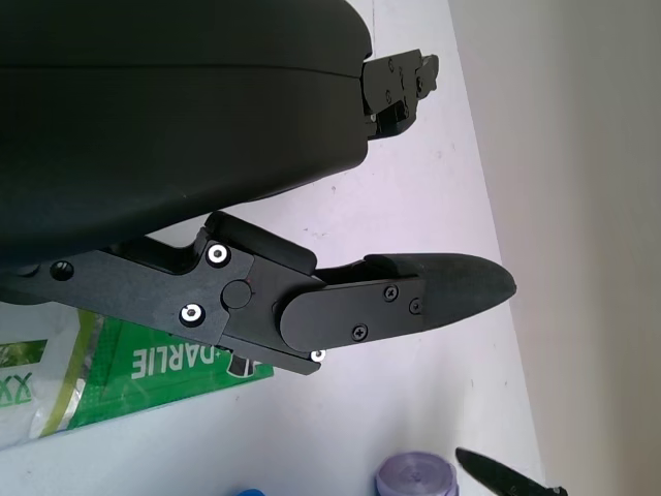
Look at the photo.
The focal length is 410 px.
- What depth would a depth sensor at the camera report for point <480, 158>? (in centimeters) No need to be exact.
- Close to 38 centimeters.
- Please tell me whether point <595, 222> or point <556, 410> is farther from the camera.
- Point <556, 410> is farther.
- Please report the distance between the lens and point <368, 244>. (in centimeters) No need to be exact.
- That's 22 centimeters.
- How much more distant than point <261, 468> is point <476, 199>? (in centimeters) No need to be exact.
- That's about 20 centimeters.
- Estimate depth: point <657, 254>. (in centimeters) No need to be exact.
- It's roughly 35 centimeters from the lens.
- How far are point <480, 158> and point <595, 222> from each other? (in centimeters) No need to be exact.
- Around 12 centimeters.
